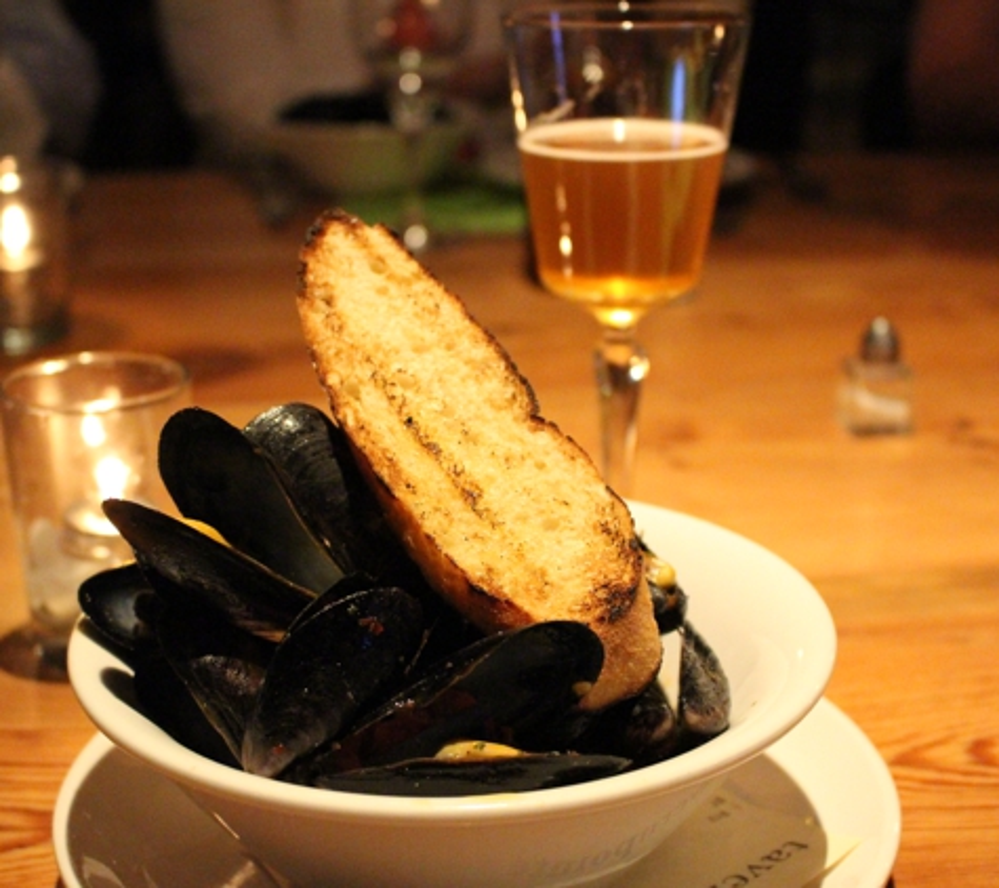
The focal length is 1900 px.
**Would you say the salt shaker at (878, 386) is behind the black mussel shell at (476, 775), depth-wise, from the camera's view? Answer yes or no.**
yes

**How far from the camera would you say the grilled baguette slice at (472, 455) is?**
54.3 cm

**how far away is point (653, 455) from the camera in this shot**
85.9 cm

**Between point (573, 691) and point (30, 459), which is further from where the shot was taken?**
point (30, 459)

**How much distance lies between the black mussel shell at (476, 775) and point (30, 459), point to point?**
27.4 cm

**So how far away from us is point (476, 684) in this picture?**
47.4 cm

